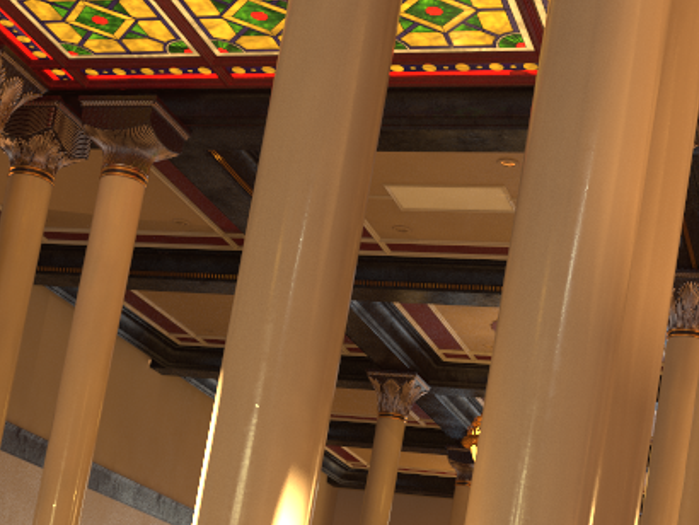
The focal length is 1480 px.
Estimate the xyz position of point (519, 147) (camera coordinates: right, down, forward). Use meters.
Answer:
(1.24, -0.82, 11.40)

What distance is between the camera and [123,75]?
11964 mm

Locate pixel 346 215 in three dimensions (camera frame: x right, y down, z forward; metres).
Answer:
(-0.01, -0.13, 4.53)

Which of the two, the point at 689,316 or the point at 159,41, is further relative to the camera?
the point at 689,316

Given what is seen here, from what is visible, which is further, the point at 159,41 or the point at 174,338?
the point at 174,338

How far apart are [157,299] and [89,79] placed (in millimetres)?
6165

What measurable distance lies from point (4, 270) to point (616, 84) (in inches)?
317

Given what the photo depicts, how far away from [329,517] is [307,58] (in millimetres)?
23139

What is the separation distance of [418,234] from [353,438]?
8976mm

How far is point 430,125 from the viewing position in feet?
37.2

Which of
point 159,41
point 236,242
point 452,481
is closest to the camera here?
point 159,41

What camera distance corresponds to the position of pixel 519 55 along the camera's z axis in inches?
418

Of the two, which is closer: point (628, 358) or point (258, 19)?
point (628, 358)

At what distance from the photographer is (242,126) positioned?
1185cm

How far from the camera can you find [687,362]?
43.2 ft

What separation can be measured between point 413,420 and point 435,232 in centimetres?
817

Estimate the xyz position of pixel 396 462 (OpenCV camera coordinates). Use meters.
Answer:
(0.62, 2.44, 18.11)

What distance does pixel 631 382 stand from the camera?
16.0 feet

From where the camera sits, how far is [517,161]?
40.8 ft

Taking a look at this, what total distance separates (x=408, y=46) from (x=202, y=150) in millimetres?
2339

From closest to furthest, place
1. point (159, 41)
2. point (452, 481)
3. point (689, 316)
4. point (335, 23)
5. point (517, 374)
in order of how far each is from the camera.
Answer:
point (517, 374) → point (335, 23) → point (159, 41) → point (689, 316) → point (452, 481)

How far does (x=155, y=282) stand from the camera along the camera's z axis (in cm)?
1619

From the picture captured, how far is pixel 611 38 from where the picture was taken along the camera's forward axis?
435 cm
